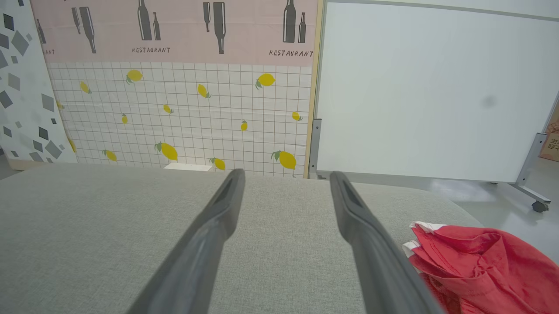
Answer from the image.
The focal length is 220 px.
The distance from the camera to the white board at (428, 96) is 969 millimeters.
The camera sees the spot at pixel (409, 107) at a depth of 995 millimeters.
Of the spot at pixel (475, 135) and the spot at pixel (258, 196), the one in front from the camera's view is the spot at pixel (258, 196).
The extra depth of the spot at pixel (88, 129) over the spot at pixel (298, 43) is 229 millimeters.
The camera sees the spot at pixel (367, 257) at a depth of 68 millimeters.
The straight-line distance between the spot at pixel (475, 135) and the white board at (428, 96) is 316 millimeters.
